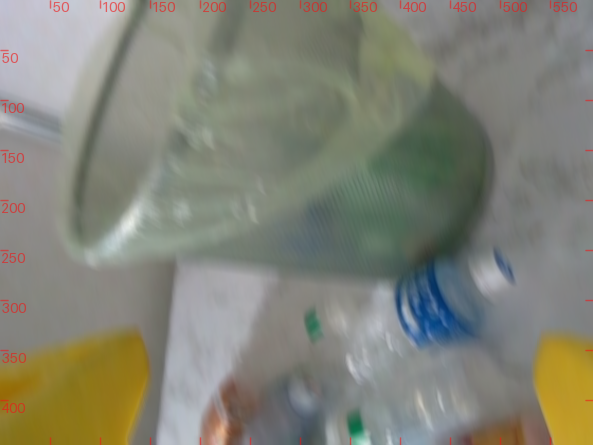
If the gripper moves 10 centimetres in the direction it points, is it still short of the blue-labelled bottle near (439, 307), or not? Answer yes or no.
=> Yes.
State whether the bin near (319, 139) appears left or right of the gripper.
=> Left.
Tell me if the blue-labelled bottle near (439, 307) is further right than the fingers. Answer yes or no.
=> Yes.
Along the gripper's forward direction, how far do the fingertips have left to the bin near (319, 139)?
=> 15 centimetres.
